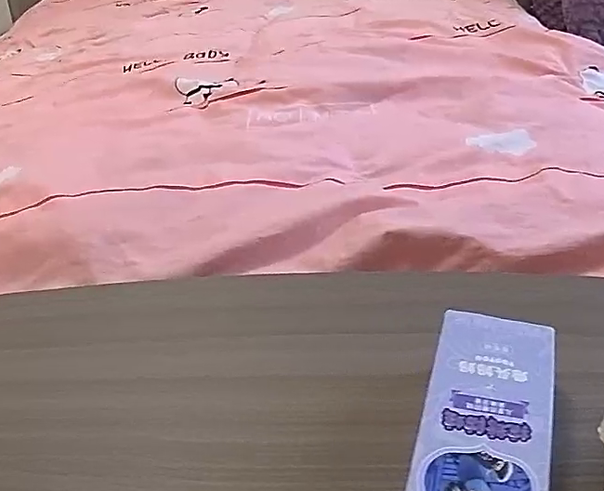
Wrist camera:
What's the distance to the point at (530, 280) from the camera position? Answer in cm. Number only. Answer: 26.9
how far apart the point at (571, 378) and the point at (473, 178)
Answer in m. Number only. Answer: 0.336
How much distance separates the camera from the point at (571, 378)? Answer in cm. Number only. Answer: 21.7
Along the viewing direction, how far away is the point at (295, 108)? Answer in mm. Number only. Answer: 688
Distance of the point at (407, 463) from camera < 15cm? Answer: No.
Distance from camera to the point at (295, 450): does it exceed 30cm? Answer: No.
